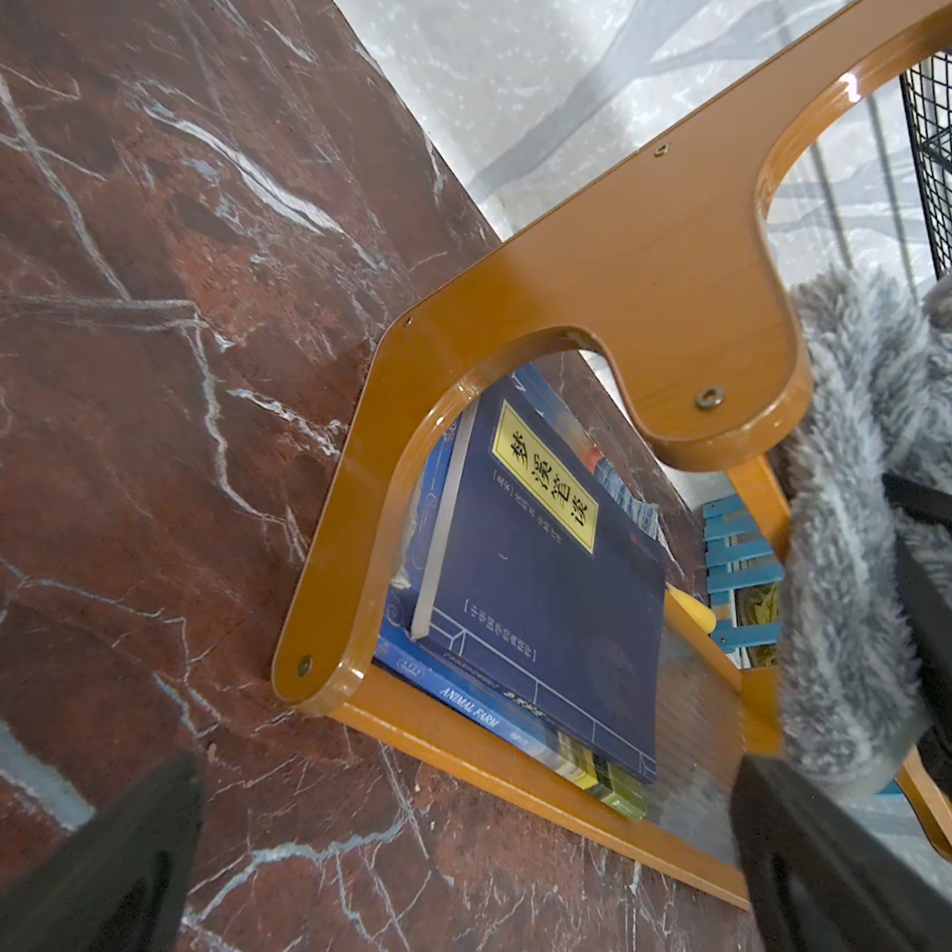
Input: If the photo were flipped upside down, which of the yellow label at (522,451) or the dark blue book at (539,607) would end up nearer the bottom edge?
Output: the yellow label
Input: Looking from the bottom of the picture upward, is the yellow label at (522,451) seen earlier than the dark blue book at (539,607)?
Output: no
